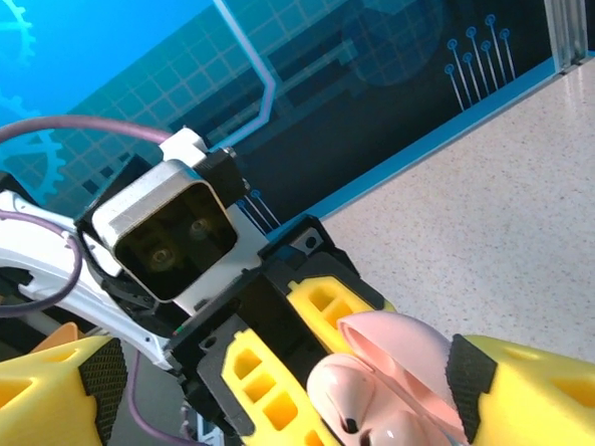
[INFO] fingers-to-pale earbud seen at 350,388 vertical offset, tool frame: 2 centimeters down
[INFO] the pale earbud seen at 350,388 left or right of hand: right
[INFO] TCP approach offset of the pale earbud seen at 350,388: 1 centimeter
